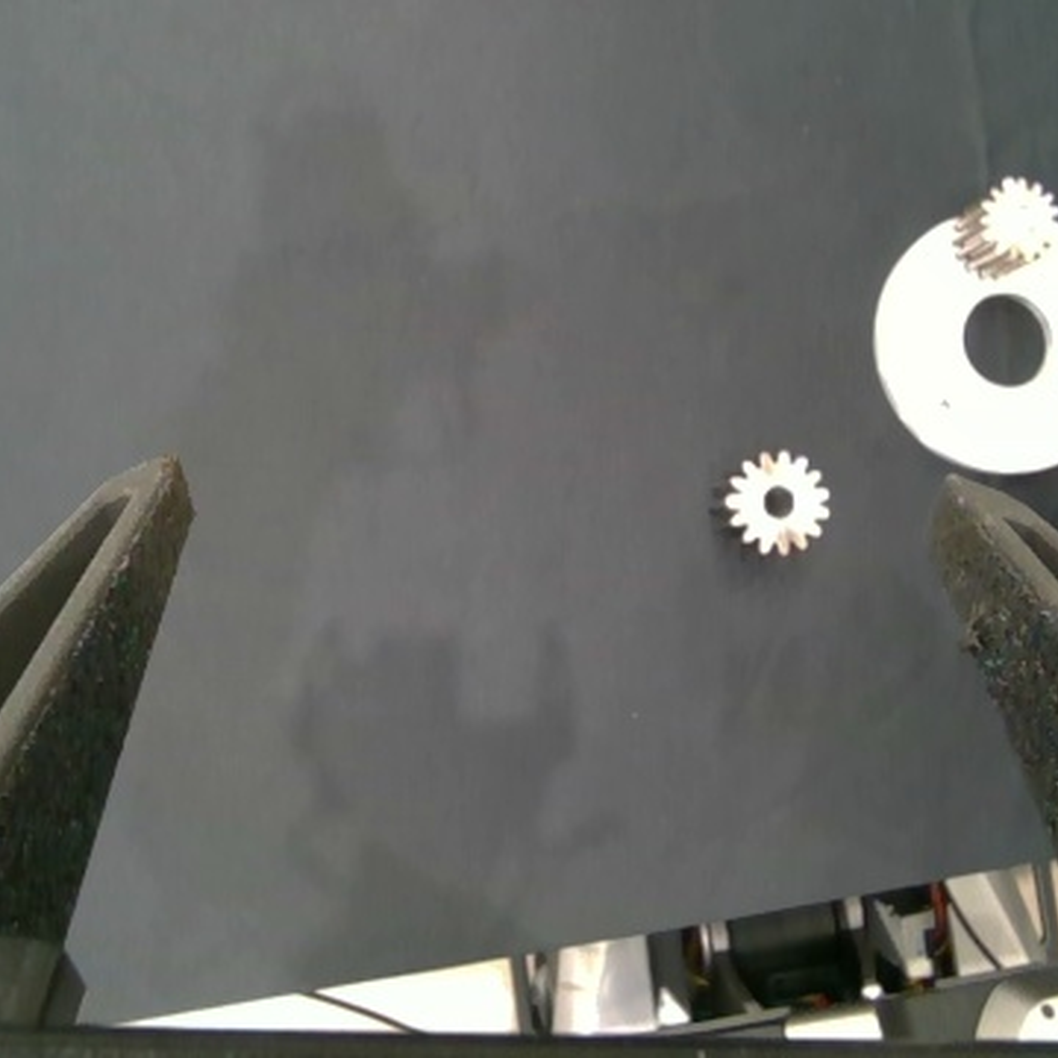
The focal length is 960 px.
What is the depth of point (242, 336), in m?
0.478
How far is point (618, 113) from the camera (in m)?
0.502
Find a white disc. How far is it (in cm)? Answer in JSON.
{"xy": [1000, 427], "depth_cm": 49.9}
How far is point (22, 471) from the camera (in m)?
0.464
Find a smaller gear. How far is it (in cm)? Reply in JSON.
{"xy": [780, 498], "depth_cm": 46.7}
